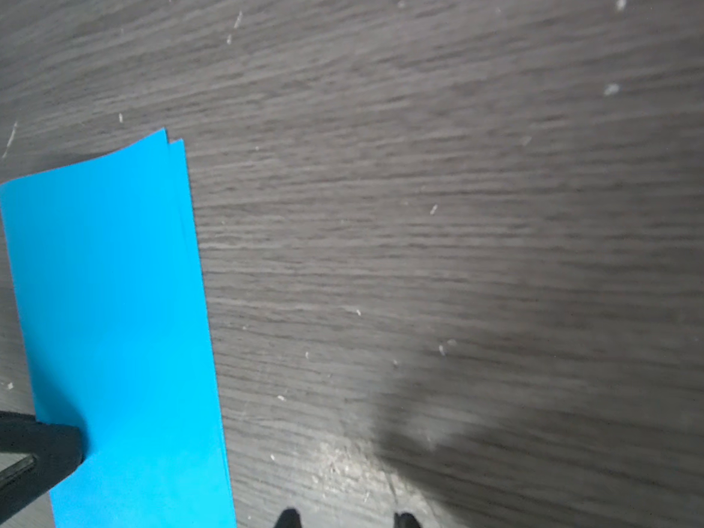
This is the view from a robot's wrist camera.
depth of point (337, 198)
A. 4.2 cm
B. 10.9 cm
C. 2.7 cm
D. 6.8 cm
B
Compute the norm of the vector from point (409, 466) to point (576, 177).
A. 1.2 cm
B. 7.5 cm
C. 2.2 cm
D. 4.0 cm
B
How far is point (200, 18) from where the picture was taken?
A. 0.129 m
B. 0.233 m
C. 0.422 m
A
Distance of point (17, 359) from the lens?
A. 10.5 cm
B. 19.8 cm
B
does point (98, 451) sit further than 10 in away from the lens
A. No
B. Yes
A
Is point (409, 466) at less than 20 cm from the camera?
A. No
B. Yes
B
